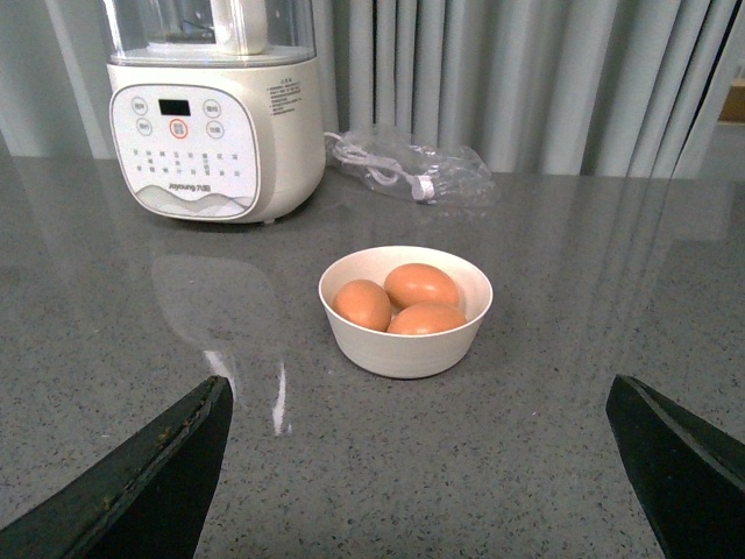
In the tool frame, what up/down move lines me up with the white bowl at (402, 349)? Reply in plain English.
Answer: Move the gripper 10.7cm down.
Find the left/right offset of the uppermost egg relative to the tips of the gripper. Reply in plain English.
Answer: Roughly 2.7cm right for the uppermost egg.
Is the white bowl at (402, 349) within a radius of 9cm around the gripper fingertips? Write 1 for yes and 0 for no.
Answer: 0
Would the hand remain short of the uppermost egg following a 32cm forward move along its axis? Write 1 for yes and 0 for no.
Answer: 0
